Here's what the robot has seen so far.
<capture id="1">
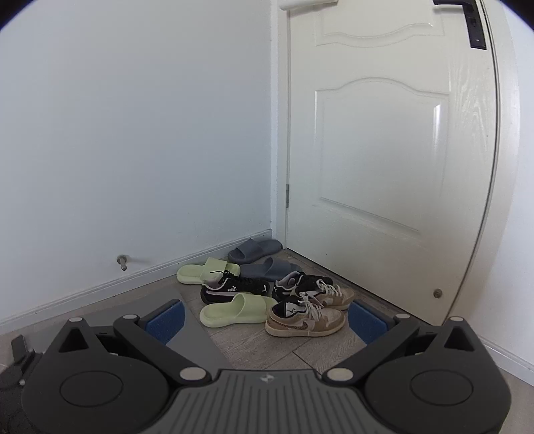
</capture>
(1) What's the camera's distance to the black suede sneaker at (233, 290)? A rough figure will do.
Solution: about 831 mm
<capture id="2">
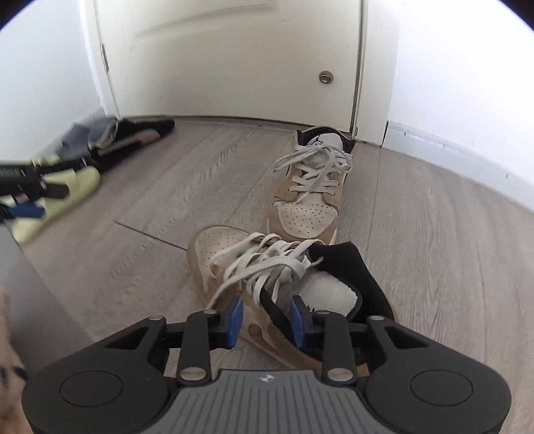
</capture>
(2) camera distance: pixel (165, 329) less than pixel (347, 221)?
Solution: yes
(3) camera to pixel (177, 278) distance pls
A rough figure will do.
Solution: about 292 mm
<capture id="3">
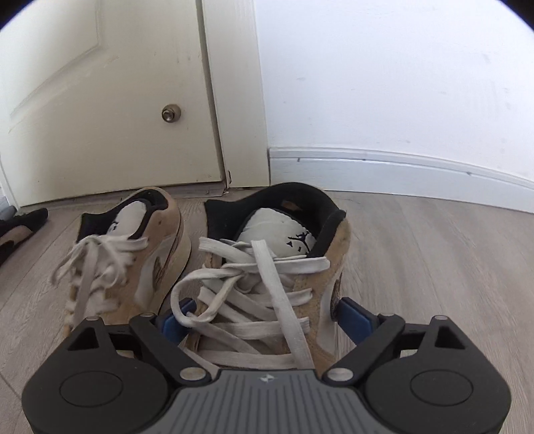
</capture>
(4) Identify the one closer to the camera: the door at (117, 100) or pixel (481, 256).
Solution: pixel (481, 256)
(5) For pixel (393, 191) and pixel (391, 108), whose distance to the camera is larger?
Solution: pixel (393, 191)
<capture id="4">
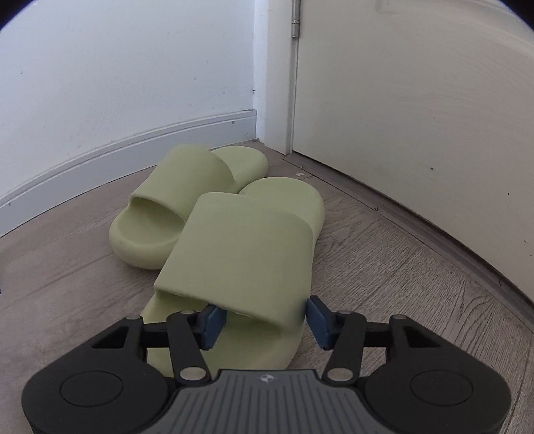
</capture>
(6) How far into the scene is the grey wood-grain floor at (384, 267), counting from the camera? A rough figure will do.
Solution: about 226 mm
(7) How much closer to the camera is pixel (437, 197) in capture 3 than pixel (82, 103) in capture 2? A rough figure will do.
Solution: 286 mm
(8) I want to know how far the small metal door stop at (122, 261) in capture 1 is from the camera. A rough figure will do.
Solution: about 802 mm
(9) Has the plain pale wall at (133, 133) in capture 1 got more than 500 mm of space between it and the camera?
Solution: yes
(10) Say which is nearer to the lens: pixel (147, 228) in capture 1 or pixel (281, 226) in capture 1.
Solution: pixel (147, 228) in capture 1
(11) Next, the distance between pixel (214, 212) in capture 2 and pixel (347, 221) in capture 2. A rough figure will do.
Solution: about 198 mm
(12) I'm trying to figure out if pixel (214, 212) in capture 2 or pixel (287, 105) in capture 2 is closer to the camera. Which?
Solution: pixel (214, 212) in capture 2
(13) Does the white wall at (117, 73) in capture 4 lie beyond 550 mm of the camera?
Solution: no
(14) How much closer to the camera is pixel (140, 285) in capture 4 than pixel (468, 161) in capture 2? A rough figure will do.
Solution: 189 mm
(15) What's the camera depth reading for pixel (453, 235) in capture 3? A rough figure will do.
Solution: about 264 mm
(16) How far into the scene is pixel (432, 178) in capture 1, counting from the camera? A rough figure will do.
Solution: about 590 mm
